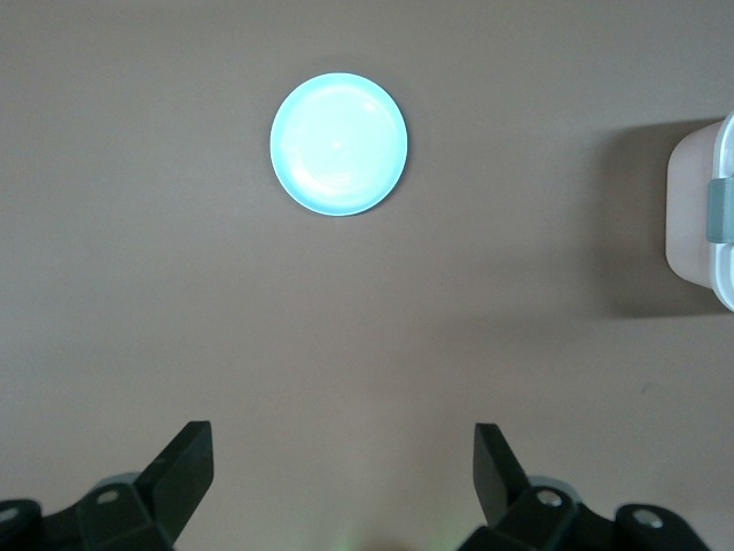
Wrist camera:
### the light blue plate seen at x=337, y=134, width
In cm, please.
roughly 18.3 cm

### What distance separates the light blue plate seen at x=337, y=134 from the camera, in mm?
The light blue plate seen at x=337, y=134 sits about 602 mm away.

